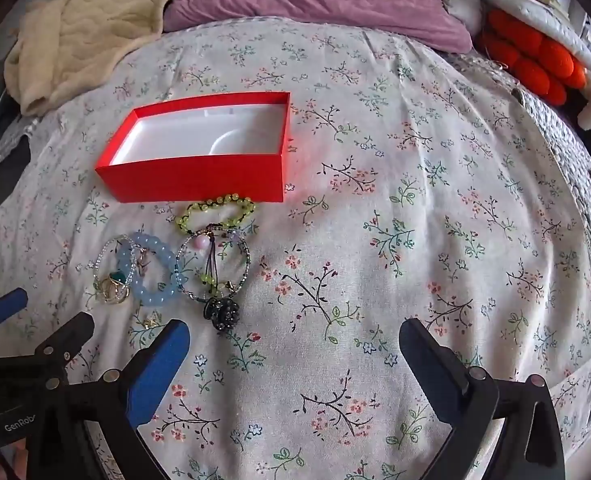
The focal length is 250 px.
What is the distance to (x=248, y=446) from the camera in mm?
121

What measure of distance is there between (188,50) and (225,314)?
436 mm

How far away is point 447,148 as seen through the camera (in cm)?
24.7

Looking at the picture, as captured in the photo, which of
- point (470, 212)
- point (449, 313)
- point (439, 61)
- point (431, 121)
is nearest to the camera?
point (449, 313)

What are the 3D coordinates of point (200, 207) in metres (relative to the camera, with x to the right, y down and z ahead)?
(-0.084, -0.029, 0.211)

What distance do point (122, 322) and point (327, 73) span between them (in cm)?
39.2

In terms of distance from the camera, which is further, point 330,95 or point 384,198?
point 330,95

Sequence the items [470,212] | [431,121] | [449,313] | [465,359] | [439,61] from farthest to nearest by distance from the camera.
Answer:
[439,61] > [431,121] > [470,212] > [449,313] > [465,359]

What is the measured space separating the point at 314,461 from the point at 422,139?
0.331 metres

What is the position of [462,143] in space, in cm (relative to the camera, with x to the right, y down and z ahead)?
(21.6, -12.8, 25.3)

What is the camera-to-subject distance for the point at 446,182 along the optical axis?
22.6 centimetres

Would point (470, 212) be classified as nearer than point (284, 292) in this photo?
No

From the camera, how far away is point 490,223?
20.0cm

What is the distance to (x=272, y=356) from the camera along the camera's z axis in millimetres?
155

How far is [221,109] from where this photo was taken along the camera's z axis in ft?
0.722

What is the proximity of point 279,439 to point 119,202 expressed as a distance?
267 mm

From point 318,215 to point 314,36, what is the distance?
35.3 centimetres

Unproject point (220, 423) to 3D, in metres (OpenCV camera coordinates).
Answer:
(-0.052, 0.125, 0.132)

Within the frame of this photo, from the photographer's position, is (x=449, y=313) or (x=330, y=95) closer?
(x=449, y=313)

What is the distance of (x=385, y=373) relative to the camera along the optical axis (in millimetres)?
146

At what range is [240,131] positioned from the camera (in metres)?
0.212

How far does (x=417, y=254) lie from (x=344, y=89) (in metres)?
0.240

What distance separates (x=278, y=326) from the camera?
0.544ft
